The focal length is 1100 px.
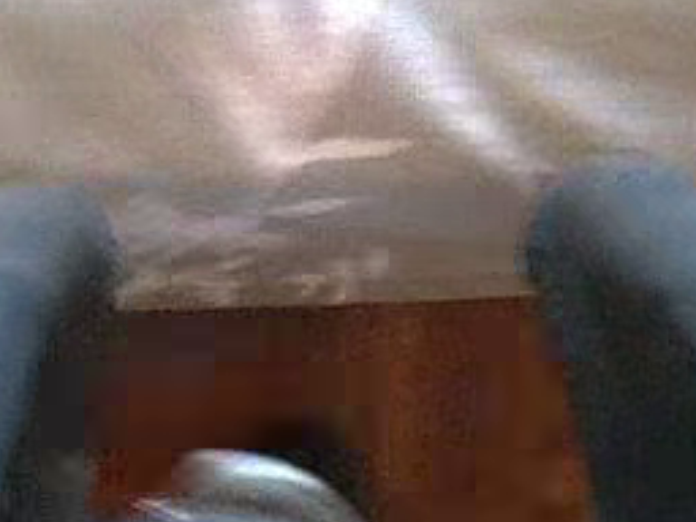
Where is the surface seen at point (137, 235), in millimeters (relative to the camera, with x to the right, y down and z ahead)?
(-53, -6, 273)

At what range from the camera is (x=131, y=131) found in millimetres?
255

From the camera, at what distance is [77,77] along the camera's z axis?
24.6cm

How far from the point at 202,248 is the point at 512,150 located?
0.080 m

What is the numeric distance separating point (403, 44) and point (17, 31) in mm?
85

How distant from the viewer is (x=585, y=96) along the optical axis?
266mm

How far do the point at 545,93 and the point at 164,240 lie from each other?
0.099 m

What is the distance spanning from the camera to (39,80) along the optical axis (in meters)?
0.245

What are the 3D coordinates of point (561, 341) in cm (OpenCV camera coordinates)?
(1.8, 0.7, 9.2)

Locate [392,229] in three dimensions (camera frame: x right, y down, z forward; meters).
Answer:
(0.011, -0.008, 0.278)

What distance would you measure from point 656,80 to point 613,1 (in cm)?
2.4

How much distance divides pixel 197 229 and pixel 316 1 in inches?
2.54

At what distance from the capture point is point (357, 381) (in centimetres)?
68.4

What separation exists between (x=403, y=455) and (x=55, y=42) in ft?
1.609

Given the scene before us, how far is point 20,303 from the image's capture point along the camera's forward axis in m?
0.071

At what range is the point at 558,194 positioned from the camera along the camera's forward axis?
9.8 centimetres

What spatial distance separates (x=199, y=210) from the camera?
0.269 m

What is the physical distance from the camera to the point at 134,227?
271mm
